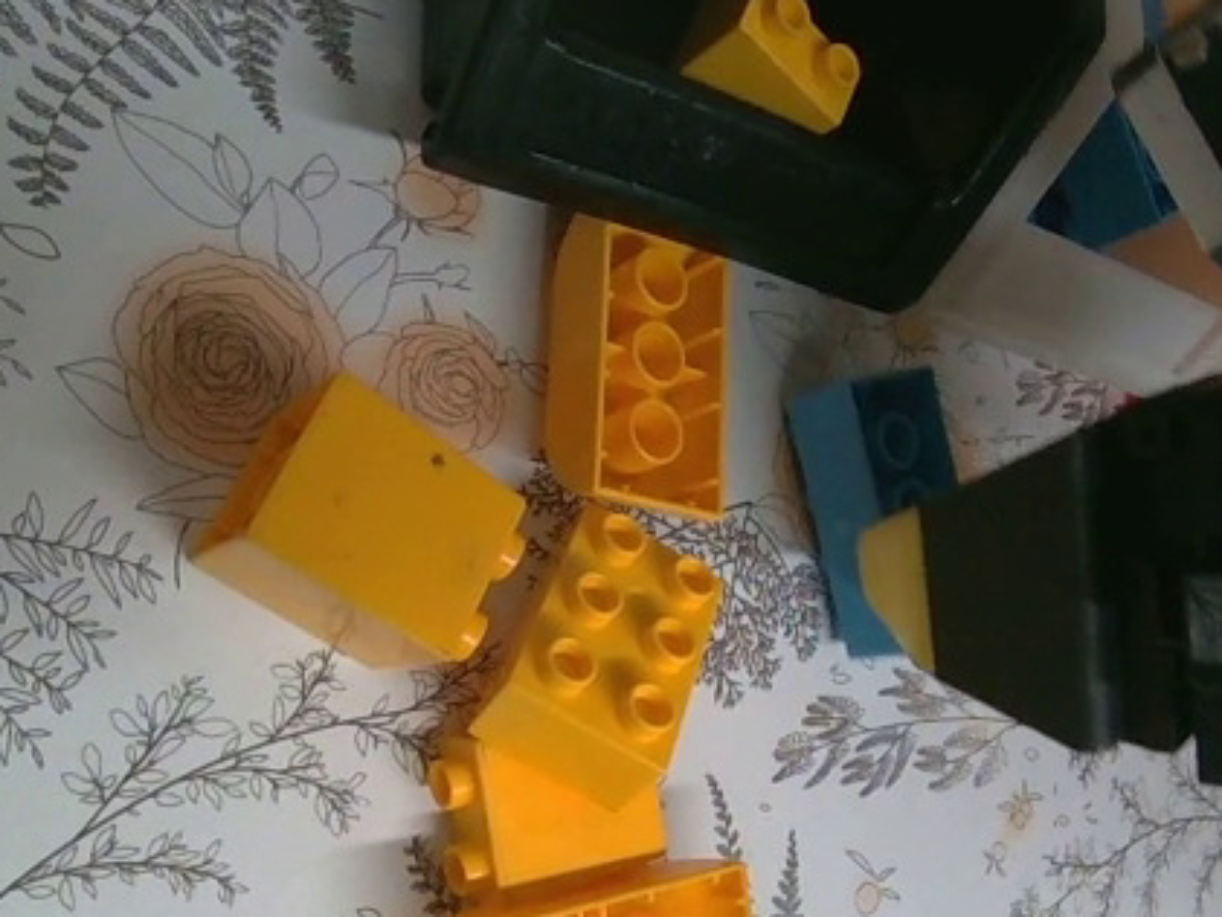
- Which horizontal direction does the blue lego at (872, 448) take toward the orange-yellow lego at (640, 303) in this image, right or left?
- left
- Given a maximum jaw aperture of 2.9 inches, is the orange-yellow lego at (640, 303) too wide to be grasped between the jaws? Return a boolean.
- false
- In the wrist camera image, which vertical direction is the floral table cover at (27, 204) from the blue lego at (872, 448)? Reply with down or up.
- up
- What is the camera-frame offset (left/right, up/down, forward/back) of the floral table cover at (27, 204) relative to the orange-yellow lego at (640, 303)? Answer in inches.
- left: 4.0 inches / up: 0.1 inches / back: 1.8 inches
